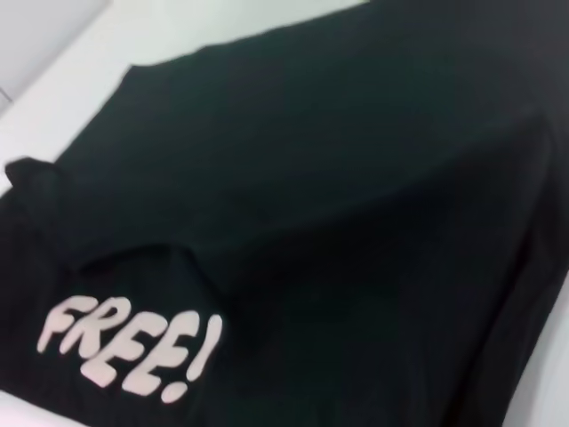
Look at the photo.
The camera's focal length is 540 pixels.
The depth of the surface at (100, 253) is 17.9 in.
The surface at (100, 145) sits 23.8 in from the camera.
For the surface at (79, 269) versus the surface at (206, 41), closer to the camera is the surface at (79, 269).
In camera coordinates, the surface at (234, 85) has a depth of 22.2 in.
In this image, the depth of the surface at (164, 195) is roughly 19.0 in.
